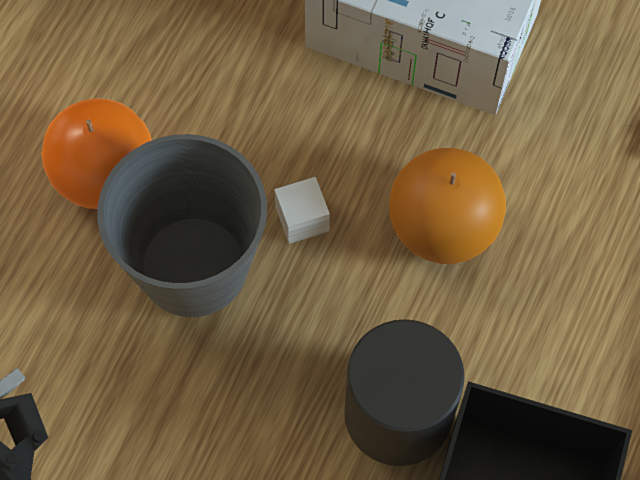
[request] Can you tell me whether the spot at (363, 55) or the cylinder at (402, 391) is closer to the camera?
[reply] the cylinder at (402, 391)
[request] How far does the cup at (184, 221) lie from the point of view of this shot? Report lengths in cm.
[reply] roughly 82.8 centimetres
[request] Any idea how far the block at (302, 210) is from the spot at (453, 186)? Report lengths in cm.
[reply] roughly 8.8 centimetres
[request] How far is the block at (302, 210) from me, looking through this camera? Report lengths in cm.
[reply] roughly 80.9 centimetres
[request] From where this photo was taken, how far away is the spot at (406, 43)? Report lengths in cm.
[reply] roughly 82.8 centimetres
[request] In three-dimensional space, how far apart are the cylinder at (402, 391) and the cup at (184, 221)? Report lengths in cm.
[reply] roughly 18.0 centimetres
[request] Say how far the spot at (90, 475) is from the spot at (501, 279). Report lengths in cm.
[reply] roughly 24.9 centimetres
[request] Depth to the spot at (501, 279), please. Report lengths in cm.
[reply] roughly 82.0 centimetres
